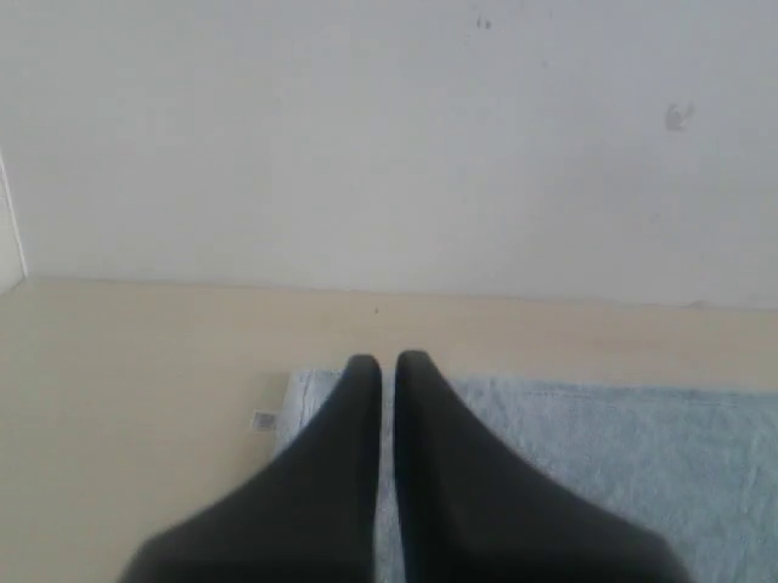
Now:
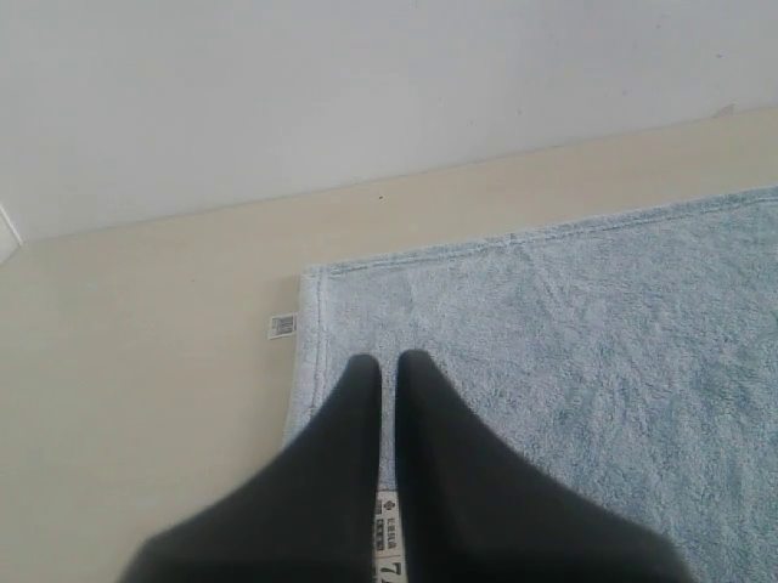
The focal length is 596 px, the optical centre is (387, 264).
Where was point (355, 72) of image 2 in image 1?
[379, 197]
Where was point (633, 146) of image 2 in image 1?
[613, 318]
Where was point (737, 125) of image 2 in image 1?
[706, 321]
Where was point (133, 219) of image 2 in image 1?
[138, 278]
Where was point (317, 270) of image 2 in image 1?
[306, 375]
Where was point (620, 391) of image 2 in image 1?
hidden
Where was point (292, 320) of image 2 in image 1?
[274, 418]
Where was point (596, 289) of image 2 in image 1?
[560, 454]
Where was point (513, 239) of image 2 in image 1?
[493, 386]
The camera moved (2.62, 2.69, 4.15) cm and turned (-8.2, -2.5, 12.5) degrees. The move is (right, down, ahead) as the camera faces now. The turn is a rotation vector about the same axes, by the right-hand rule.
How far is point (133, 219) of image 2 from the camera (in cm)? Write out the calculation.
Match in image 1: (138, 278)
Lens distortion: small
Corrected for the turn = (138, 278) rotated by (8.2, 2.5, -12.5) degrees = (167, 244)
Shift in x = 167 − 133 = 34 px
Pixels from centre = 167 − 387 = -220 px
Depth = (focal length × move right − pixels from centre × move ahead) / shift = (596 × 2.62 − (-220) × 4.15) / 34 = (1561.52 − (-913)) / 34 = 2474.52 / 34 = 72.8 cm
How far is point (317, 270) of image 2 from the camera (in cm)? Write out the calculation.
Match in image 1: (306, 375)
Lens distortion: small
Corrected for the turn = (306, 375) rotated by (8.2, 2.5, -12.5) degrees = (350, 301)
Shift in x = 350 − 317 = 33 px
Pixels from centre = 350 − 387 = -37 px
Depth = (focal length × move right − pixels from centre × move ahead) / shift = (596 × 2.62 − (-37) × 4.15) / 33 = (1561.52 − (-153.55)) / 33 = 1715.07 / 33 = 52.0 cm
